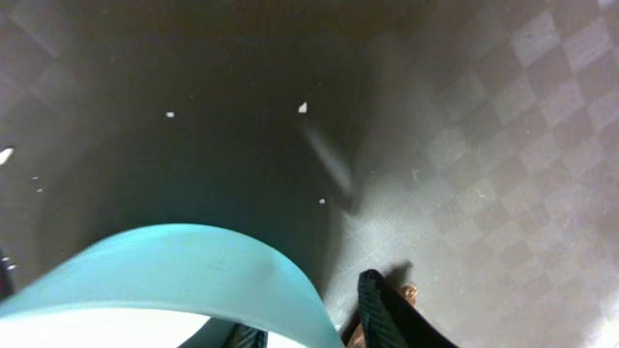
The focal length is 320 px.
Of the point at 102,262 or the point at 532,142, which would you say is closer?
the point at 102,262

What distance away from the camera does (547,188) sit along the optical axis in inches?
4.58

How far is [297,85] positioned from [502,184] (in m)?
0.08

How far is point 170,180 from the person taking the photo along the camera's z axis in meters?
0.10

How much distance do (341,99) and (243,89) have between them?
2.9 centimetres

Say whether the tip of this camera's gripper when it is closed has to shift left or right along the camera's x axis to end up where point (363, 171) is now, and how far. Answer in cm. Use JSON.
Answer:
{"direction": "right", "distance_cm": 1.8}

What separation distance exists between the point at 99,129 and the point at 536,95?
136mm

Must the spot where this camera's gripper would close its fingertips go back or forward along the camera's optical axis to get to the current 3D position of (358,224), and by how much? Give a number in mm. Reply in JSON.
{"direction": "forward", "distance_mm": 20}

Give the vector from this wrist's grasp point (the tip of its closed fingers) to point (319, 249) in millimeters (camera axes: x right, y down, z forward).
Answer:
(4, -5, 23)

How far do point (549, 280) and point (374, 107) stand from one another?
11.6 centimetres

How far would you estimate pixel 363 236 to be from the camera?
0.12 m

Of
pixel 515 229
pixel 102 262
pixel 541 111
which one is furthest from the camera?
pixel 515 229

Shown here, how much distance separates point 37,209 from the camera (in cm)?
10.1

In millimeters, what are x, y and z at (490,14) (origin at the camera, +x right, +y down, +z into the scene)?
(51, -46, 89)

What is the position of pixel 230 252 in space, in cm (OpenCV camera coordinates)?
(-2.4, 2.3, 9.2)

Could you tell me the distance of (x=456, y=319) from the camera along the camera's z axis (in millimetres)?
142

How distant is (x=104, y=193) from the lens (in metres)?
0.10

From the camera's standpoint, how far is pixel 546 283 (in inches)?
5.44

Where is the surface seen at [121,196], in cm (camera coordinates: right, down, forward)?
(-6.2, 0.7, 10.2)

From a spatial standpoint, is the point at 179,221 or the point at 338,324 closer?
the point at 179,221

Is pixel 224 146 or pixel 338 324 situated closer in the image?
pixel 224 146

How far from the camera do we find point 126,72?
86 millimetres

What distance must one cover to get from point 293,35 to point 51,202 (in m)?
0.09

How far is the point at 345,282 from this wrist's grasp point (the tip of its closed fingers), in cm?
3.6

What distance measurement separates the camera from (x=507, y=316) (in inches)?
5.71

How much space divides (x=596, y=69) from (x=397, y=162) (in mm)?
69

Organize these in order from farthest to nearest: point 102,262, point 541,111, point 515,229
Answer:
point 515,229 > point 541,111 > point 102,262
